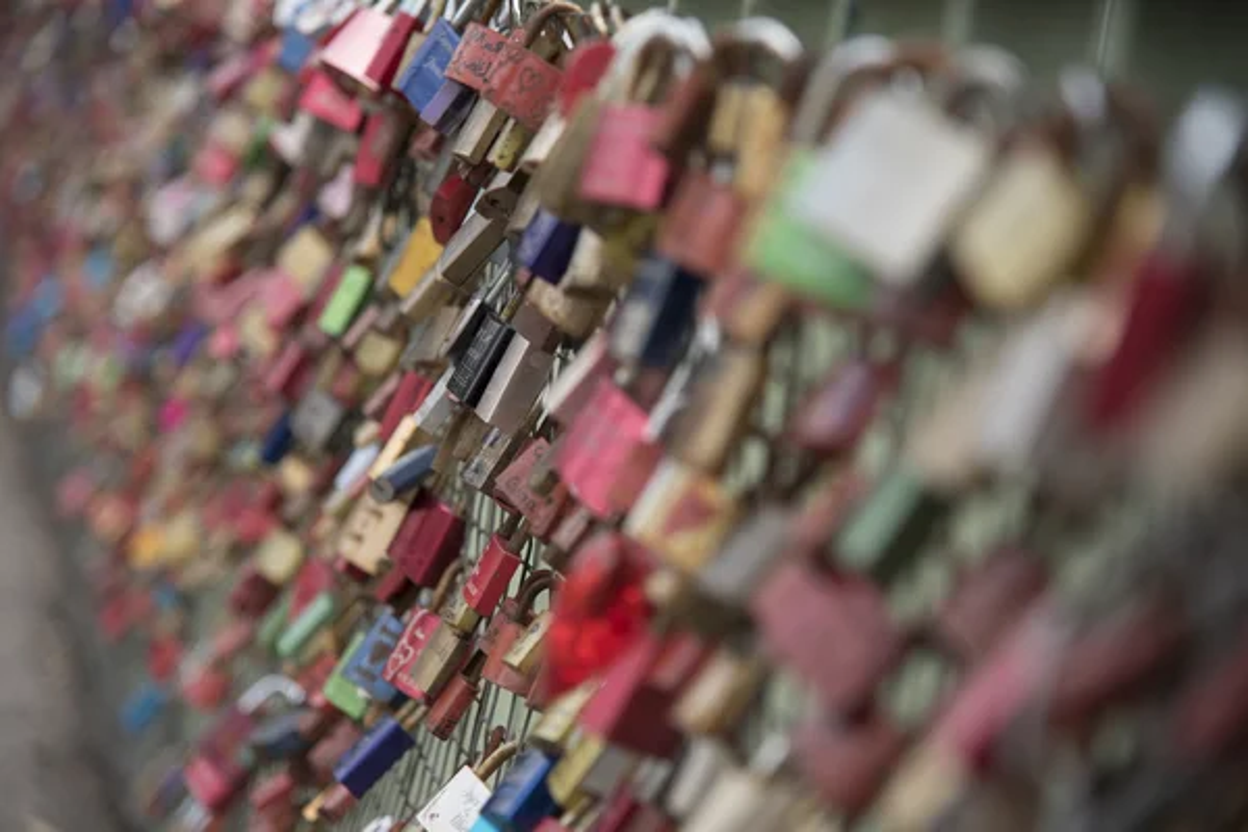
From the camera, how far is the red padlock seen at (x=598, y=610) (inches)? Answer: That's 29.0 inches.
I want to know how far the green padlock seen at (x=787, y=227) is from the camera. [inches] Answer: About 25.1 inches from the camera.
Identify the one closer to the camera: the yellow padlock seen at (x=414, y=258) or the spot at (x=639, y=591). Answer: That would be the spot at (x=639, y=591).
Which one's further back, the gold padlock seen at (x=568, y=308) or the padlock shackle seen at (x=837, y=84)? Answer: The gold padlock, it's more distant.
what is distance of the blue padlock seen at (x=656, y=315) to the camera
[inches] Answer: That's 28.2 inches.
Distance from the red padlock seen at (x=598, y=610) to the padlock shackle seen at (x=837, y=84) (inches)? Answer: Roughly 7.0 inches in a straight line.
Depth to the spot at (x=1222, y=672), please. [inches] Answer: Somewhere near 22.0 inches.
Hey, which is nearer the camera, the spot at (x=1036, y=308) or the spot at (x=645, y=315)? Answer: It's the spot at (x=1036, y=308).
